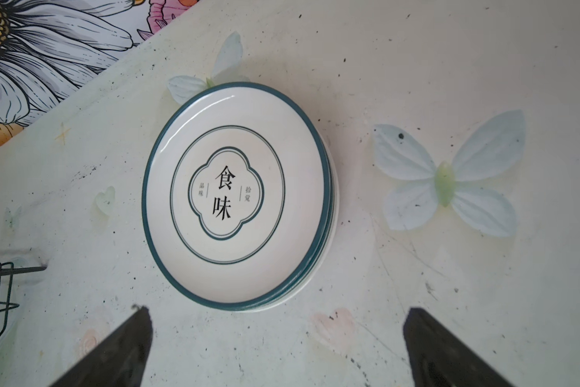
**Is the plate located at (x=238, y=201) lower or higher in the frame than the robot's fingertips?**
Higher.

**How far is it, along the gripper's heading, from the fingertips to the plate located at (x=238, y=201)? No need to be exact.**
Approximately 5 in.

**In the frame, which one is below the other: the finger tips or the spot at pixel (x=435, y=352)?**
The spot at pixel (x=435, y=352).

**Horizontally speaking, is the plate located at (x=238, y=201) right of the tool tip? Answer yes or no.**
No.

